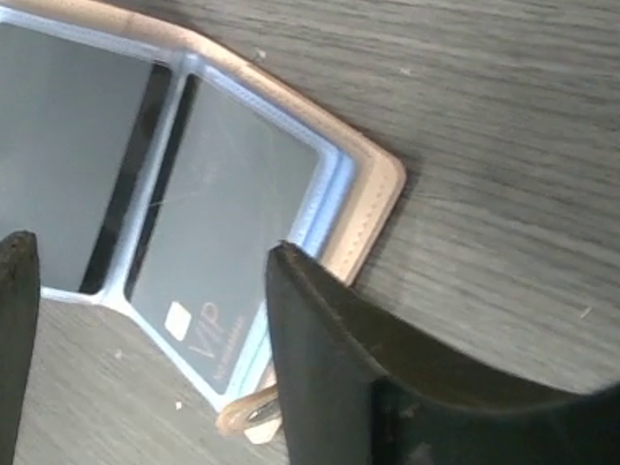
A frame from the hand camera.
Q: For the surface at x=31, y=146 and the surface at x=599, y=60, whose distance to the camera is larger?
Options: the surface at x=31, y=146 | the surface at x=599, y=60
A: the surface at x=31, y=146
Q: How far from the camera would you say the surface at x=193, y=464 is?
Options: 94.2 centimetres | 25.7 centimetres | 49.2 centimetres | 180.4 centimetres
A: 25.7 centimetres
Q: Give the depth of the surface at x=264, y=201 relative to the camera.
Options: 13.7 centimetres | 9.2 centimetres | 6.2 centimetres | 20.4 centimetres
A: 20.4 centimetres
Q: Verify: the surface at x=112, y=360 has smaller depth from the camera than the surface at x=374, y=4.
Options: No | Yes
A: No
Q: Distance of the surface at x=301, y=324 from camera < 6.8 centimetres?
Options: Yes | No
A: No
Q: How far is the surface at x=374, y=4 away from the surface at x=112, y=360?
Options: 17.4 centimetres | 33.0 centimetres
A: 17.4 centimetres
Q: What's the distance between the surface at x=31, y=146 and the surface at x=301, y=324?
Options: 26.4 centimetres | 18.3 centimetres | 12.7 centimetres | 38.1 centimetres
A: 12.7 centimetres
